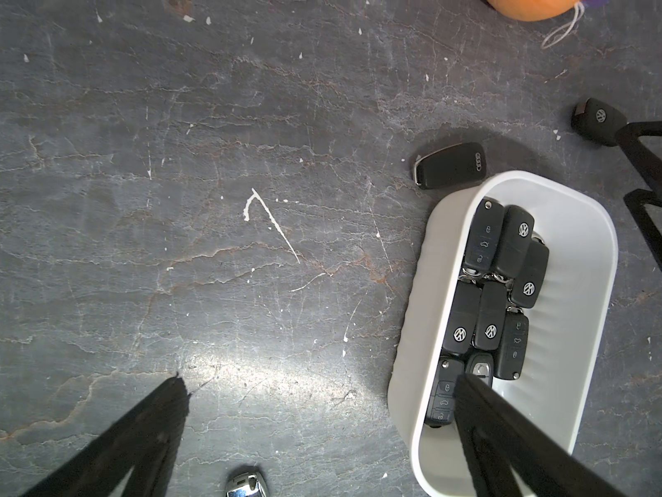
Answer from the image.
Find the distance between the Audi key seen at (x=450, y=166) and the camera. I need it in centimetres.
Approximately 25 cm.
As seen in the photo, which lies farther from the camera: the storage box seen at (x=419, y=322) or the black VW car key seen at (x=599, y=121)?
My answer is the black VW car key.
